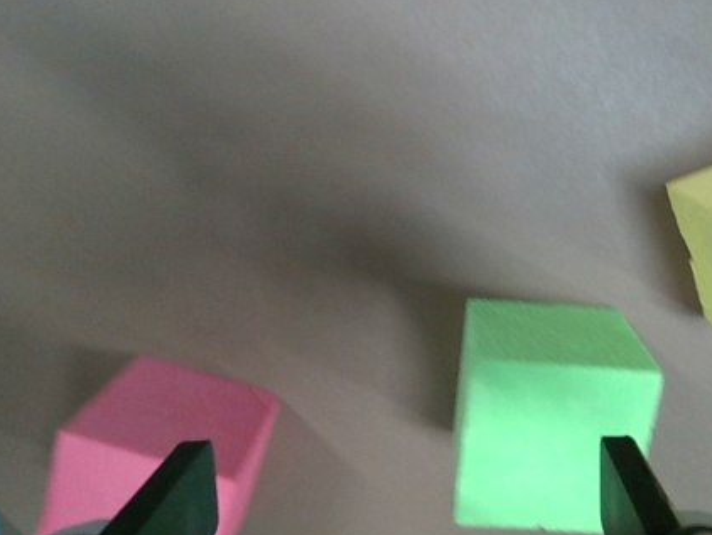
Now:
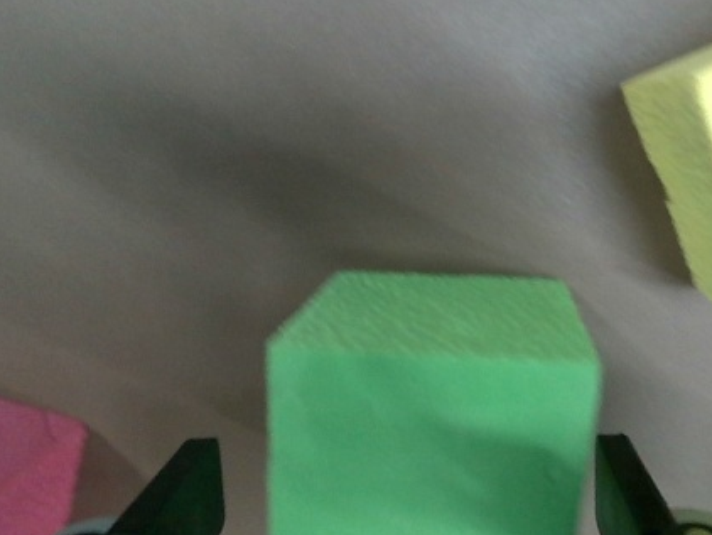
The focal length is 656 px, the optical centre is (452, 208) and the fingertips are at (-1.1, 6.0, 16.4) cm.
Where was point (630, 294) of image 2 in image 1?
[660, 320]
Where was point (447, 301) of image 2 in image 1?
[553, 325]
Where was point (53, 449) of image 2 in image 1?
[266, 417]
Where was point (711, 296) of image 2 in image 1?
out of view
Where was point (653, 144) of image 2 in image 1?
[687, 229]
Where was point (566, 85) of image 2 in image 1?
[625, 176]
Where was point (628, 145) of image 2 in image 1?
[666, 220]
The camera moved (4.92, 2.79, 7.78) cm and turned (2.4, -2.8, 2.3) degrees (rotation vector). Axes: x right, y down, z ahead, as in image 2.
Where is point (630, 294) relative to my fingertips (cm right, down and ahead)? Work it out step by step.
Same point in image 1: (660, 320)
Lens distortion: small
Corrected for the turn = (660, 320) rotated by (-2.4, 2.8, -2.3) degrees = (703, 341)
Shift in x = 703 - 630 = 73 px
Pixels from centre = 703 - 452 = 251 px
Depth = (focal length * move right - pixels from centre * move ahead) / shift = (656 * 4.92 - 251 * 7.78) / 73 = (3227.52 - 1952.78) / 73 = 1274.74 / 73 = 17.5 cm
Right of the camera = (x - centre x) * depth / focal length = (630 - 452) * 17.5 / 656 = 4.7 cm
Down from the camera = (y - centre y) * depth / focal length = (294 - 208) * 17.5 / 656 = 2.3 cm
Offset = (right, down, depth) - fingertips = (4.7, 2.3, 17.5) - (-1.1, 6.0, 16.4) = (5.8, -3.7, 1.1) cm
Would closing now pinch that exact spot? no
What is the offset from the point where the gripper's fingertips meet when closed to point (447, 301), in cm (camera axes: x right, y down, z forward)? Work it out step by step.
Same point in image 1: (553, 325)
Lens distortion: small
Corrected for the turn = (553, 325) rotated by (-2.4, 2.8, -2.3) degrees = (592, 350)
Shift in x = 592 - 447 = 145 px
Pixels from centre = 592 - 452 = 140 px
Depth = (focal length * move right - pixels from centre * move ahead) / shift = (656 * 4.92 - 140 * 7.78) / 145 = (3227.52 - 1089.2) / 145 = 2138.32 / 145 = 14.7 cm
Right of the camera = (x - centre x) * depth / focal length = (447 - 452) * 14.7 / 656 = -0.1 cm
Down from the camera = (y - centre y) * depth / focal length = (301 - 208) * 14.7 / 656 = 2.1 cm
Offset = (right, down, depth) - fingertips = (-0.1, 2.1, 14.7) - (-1.1, 6.0, 16.4) = (1.0, -3.9, -1.7) cm
Would closing now pinch that exact spot? no
